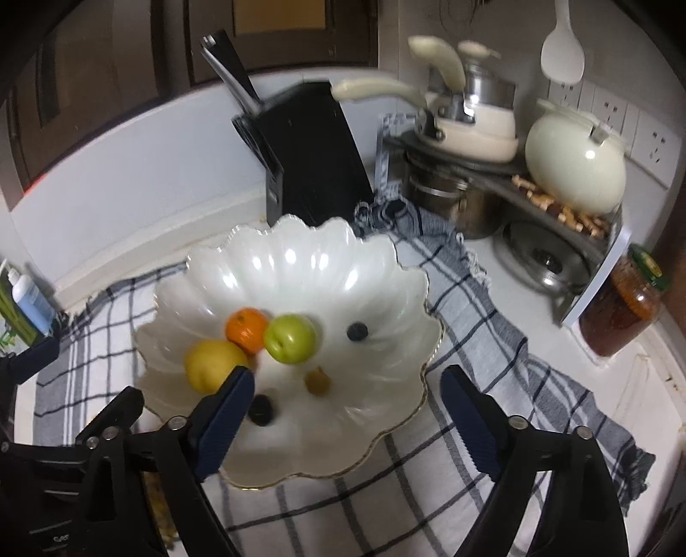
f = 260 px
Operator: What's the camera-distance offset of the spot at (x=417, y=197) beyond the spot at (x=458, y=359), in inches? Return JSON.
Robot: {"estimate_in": 5.2}
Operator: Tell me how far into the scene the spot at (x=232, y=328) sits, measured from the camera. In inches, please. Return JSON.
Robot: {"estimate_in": 9.4}
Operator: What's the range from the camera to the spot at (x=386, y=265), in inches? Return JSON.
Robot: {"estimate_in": 11.0}
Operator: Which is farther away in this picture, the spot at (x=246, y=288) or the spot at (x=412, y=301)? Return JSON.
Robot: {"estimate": "spot at (x=246, y=288)"}
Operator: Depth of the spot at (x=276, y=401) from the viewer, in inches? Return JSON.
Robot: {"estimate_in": 8.9}
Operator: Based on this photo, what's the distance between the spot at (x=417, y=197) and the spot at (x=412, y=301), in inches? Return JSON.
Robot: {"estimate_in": 8.6}
